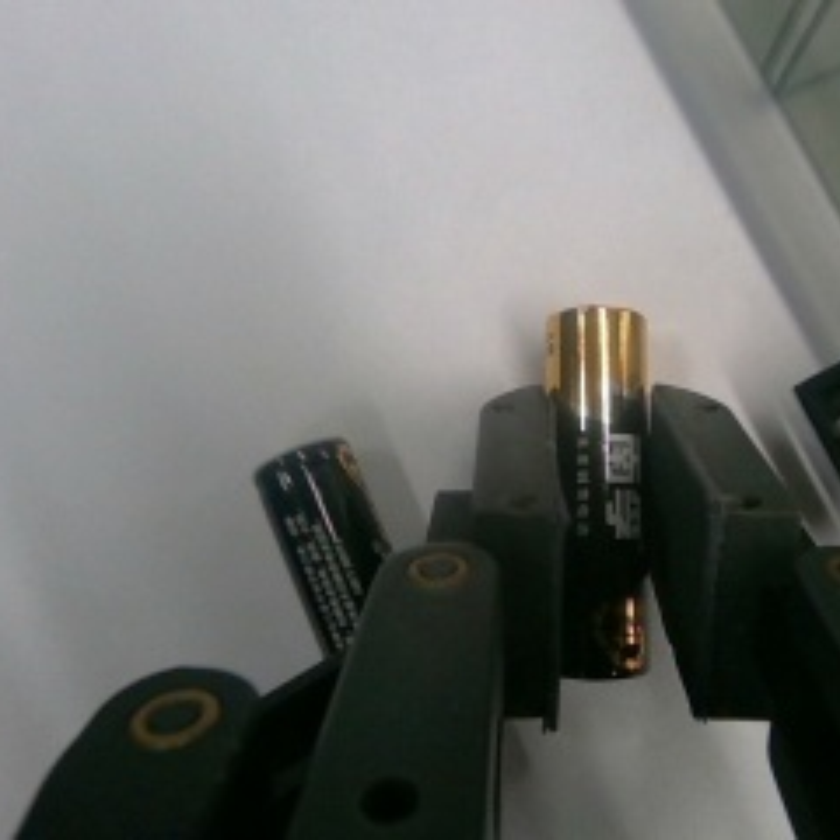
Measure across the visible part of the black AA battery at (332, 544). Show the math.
Physical span ≈ 1.3 cm
Opposite edges: (288, 561), (380, 526)
Span in the image = sqrt((380 - 288)^2 + (561 - 526)^2) = 98 px
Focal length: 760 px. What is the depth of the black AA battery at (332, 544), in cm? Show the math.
Distance = focal length * physical span / span in the image = 760 * 1.3 / 98 = 10.1 cm
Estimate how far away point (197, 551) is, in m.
0.114
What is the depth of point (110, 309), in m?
0.120
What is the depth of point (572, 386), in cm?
9.1
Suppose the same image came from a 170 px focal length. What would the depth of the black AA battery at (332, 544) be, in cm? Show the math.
Distance = focal length * physical span / span in the image = 170 * 1.3 / 98 = 2.3 cm
